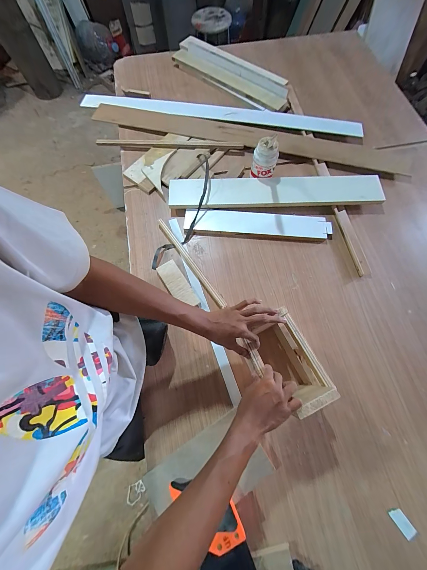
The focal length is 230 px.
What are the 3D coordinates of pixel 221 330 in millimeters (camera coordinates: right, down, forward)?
(17, 94, 472)

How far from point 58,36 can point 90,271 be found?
249.7 cm

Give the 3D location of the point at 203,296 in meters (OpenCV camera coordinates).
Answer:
(-0.031, 0.036, 0.683)

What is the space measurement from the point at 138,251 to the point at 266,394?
1.787 feet

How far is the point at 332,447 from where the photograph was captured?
0.55 meters

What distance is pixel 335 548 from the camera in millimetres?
482

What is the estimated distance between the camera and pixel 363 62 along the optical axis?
39.43 inches

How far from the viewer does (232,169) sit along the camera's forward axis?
829 millimetres

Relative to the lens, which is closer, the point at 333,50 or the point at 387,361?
the point at 387,361

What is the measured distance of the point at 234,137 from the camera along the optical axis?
857 millimetres

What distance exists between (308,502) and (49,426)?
1.936 ft

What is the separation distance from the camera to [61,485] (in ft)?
0.79

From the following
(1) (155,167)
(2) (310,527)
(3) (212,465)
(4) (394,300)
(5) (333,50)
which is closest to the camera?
(3) (212,465)

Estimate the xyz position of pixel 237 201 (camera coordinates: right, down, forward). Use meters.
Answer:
(0.079, -0.272, 0.747)

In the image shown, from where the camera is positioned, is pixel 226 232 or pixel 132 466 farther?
pixel 132 466

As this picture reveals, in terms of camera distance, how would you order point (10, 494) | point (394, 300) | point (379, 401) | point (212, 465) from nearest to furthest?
point (10, 494) → point (212, 465) → point (379, 401) → point (394, 300)

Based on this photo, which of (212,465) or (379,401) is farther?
(379,401)

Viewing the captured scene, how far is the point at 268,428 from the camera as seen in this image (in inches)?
15.97

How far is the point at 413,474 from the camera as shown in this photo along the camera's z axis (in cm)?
52.2

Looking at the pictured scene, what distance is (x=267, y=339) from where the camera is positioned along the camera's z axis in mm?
639

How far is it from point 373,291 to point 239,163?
2.028ft

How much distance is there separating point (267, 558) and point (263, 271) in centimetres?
64.9

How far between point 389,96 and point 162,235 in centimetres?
113.6
